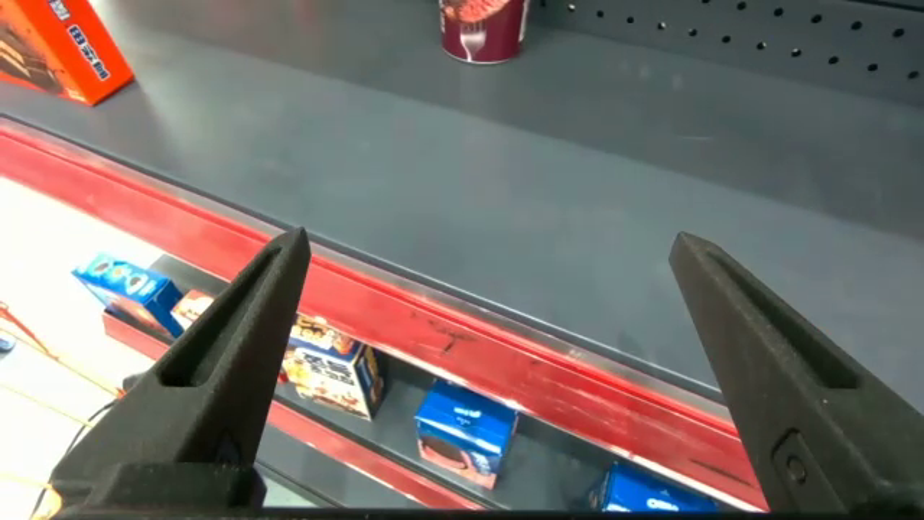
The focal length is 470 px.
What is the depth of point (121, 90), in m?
0.359
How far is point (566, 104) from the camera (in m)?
0.361
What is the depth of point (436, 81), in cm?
37.9
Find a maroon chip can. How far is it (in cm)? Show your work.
Location: (482, 23)
Opposite edges: (442, 31), (524, 31)
Span in pixels = 524 - 442 = 82 px
True span ≈ 6.8 cm
Distance = focal length · true span / span in pixels = 470 · 6.8 / 82 = 39.0 cm
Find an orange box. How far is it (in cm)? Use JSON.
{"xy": [62, 58], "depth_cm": 31.6}
